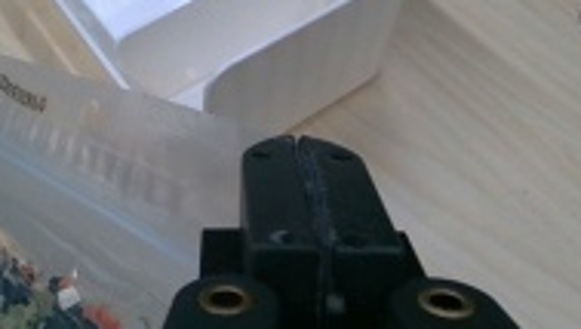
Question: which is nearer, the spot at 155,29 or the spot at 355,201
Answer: spot at 355,201

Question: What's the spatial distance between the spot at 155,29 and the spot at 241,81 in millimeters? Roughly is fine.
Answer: 60

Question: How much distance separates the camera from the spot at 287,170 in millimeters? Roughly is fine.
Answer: 110

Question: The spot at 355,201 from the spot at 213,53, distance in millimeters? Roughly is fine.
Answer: 268

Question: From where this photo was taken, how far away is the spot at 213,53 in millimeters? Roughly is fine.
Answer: 349

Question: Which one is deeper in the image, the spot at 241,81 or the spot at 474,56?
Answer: spot at 474,56

